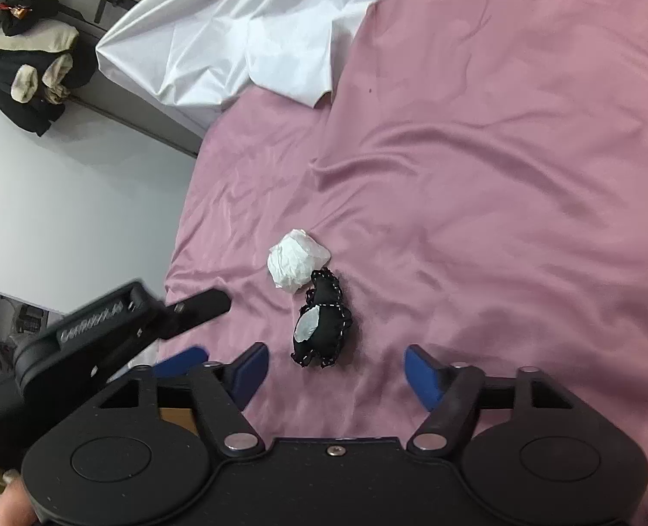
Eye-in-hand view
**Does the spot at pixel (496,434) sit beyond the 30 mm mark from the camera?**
yes

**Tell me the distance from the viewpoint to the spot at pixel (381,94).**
approx. 249 mm

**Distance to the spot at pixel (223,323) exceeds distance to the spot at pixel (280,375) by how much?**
approx. 81 mm

